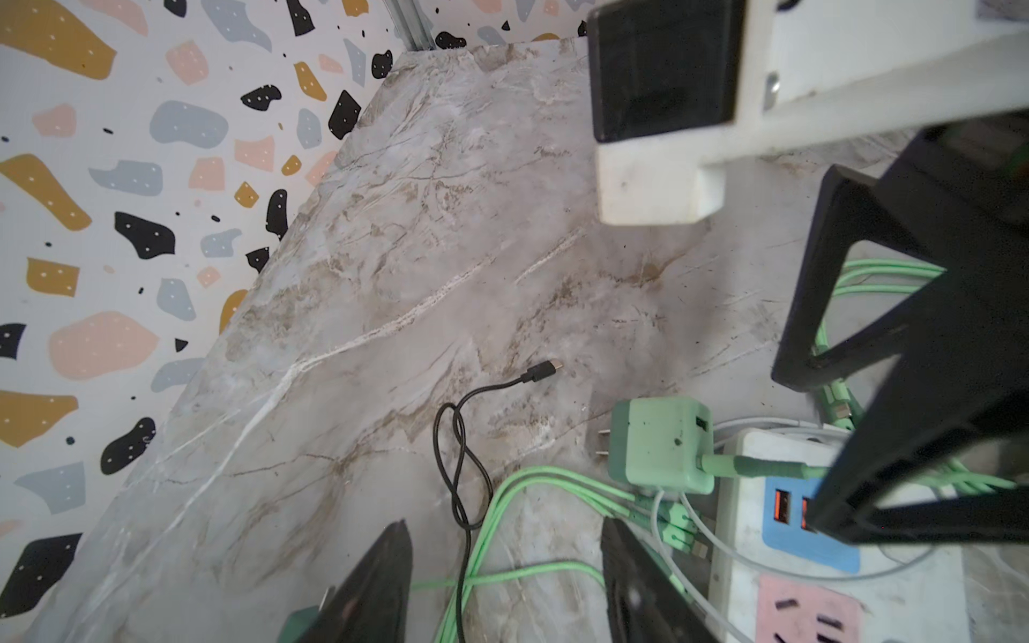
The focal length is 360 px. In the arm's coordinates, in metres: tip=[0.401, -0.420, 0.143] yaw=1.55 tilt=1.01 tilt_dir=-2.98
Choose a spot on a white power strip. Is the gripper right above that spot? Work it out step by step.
White power strip: at (909, 606)
Where the gripper would land: (569, 544)
Error right in the image ~ 0.130 m
Error up in the image ~ -0.020 m
Image right, in the arm's axes = (cos(yaw), sin(yaw)) = (cos(1.55), sin(1.55)) = (0.021, 1.000)
Image up, in the arm's axes = (-sin(yaw), cos(yaw)) = (-1.000, 0.021)
Move = error right * image right + error up * image up = 0.130 * (0.021, 1.000) + (-0.020) * (-1.000, 0.021) = (0.023, 0.130) m
New position = tip + move = (0.401, -0.420) + (0.023, 0.130) = (0.424, -0.290) m
Distance to move = sqrt(0.023**2 + 0.130**2) = 0.132 m
Lined up (within 0.02 m)? 0.132 >= 0.02, so no
